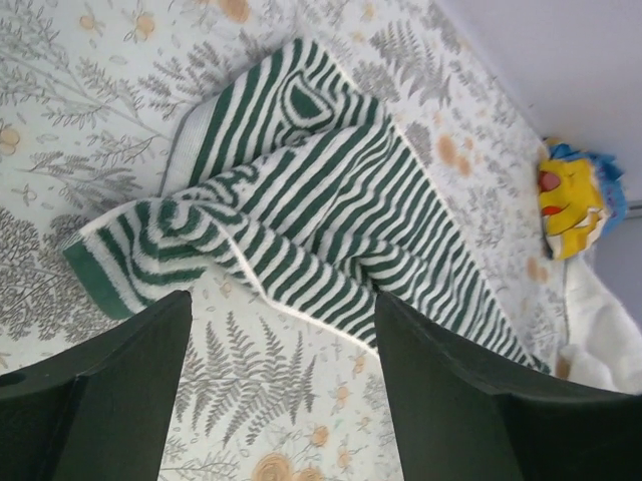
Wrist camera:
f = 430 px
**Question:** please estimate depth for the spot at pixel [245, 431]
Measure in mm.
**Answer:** around 331mm

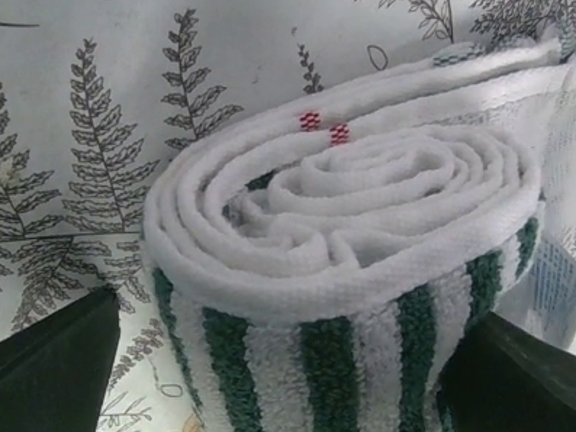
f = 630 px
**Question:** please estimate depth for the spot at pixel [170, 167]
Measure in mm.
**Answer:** around 132mm

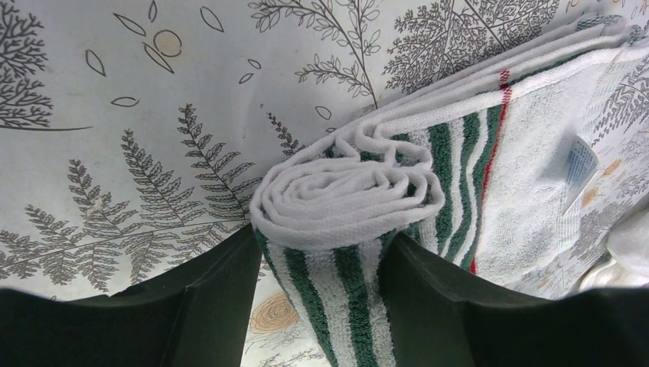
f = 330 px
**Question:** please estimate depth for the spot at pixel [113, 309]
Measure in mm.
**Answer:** around 45mm

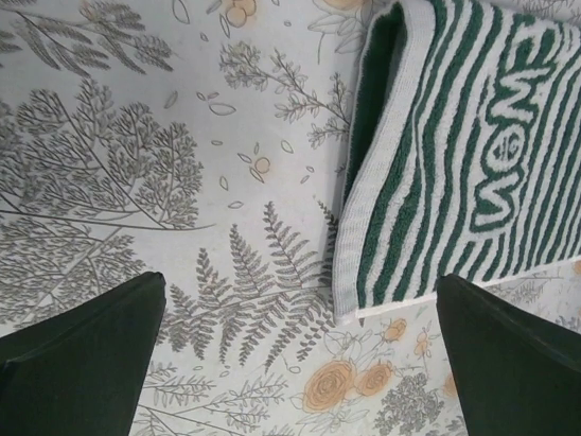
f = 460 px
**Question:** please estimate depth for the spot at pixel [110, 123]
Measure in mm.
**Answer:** around 168mm

